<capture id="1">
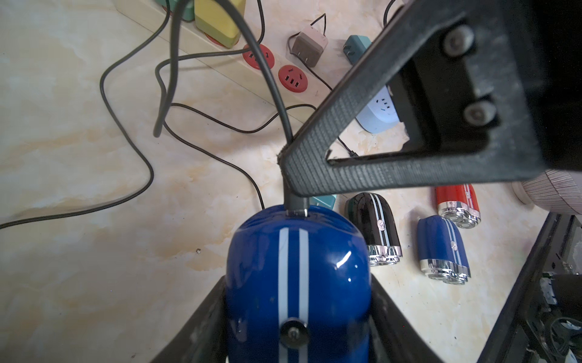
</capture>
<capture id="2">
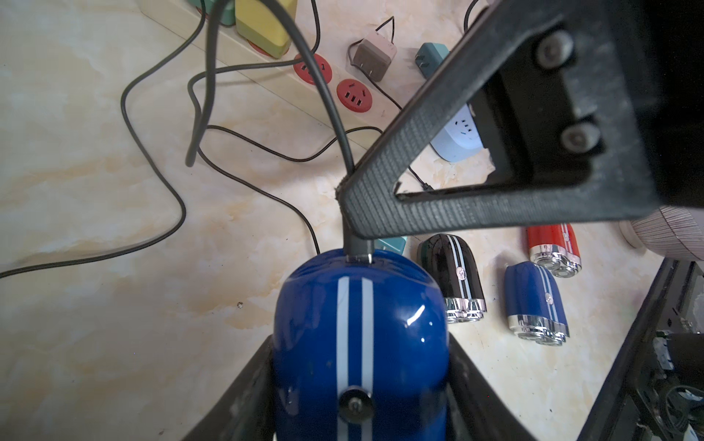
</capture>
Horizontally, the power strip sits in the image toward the left.
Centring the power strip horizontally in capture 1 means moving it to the right.
